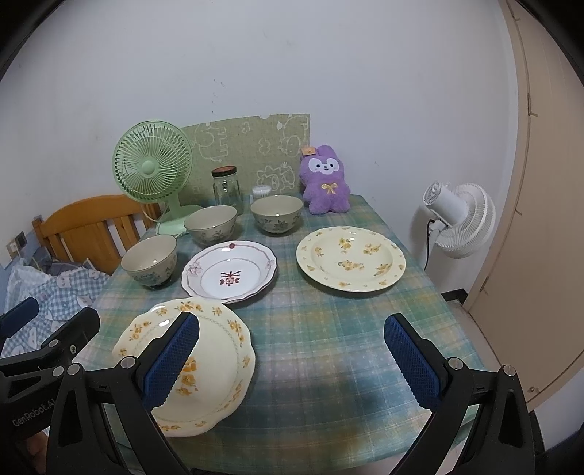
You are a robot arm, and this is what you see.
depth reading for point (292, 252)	19 inches.
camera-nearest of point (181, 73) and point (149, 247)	Point (149, 247).
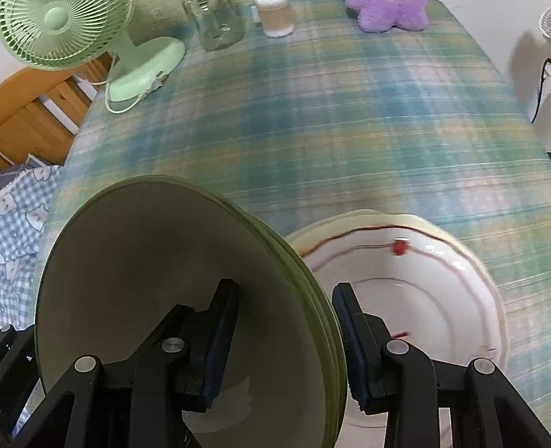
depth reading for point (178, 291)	5 inches.
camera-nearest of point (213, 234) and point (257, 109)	Point (213, 234).
